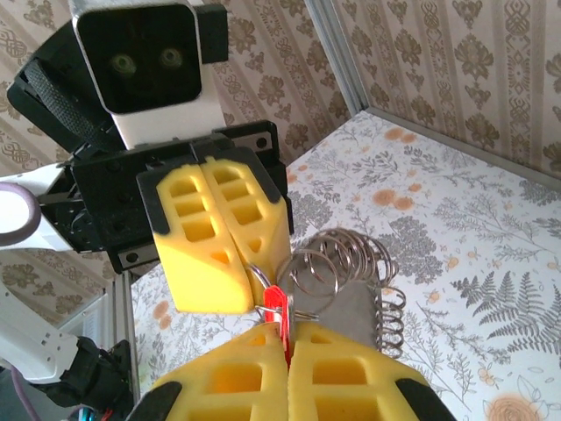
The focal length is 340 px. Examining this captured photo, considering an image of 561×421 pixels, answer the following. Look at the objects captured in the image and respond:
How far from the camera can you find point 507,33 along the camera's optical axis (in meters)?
0.432

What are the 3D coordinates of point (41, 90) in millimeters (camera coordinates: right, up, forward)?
(-133, 66, 187)

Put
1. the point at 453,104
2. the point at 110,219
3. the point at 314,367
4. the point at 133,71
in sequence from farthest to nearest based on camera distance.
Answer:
the point at 453,104
the point at 110,219
the point at 133,71
the point at 314,367

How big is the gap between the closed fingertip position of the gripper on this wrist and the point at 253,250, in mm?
36

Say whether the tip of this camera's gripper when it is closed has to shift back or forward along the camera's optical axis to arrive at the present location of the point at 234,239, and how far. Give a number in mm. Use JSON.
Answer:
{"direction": "forward", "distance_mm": 25}

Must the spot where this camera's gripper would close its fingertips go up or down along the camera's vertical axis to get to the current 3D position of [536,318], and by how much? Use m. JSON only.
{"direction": "down", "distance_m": 0.089}

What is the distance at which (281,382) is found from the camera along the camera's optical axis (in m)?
0.063

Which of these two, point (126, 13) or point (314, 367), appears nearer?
point (314, 367)

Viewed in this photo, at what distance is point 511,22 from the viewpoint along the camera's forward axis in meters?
0.419

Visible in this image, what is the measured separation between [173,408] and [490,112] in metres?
0.630

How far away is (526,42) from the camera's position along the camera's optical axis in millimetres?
420

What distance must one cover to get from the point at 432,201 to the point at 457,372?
0.271 metres

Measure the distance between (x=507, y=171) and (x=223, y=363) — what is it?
1.968 feet

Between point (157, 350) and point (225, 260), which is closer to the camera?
point (225, 260)

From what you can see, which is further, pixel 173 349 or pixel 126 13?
pixel 173 349

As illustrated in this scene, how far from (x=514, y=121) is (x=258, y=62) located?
50.8 centimetres

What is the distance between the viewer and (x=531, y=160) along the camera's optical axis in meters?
0.534

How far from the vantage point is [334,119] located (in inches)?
35.43

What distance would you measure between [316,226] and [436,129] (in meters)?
0.325

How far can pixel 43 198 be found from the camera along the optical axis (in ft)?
0.856

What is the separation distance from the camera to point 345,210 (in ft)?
2.114

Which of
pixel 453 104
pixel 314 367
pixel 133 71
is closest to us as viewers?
pixel 314 367

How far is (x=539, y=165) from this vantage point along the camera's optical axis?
525 millimetres

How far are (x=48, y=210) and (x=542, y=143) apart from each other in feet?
2.006

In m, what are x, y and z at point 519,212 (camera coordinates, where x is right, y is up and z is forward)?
(0.335, -0.003, 0.480)

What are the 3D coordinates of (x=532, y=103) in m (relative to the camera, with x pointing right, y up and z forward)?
(0.344, 0.147, 0.467)

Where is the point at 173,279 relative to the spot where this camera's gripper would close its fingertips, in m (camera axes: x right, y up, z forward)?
(-0.040, 0.011, 0.026)
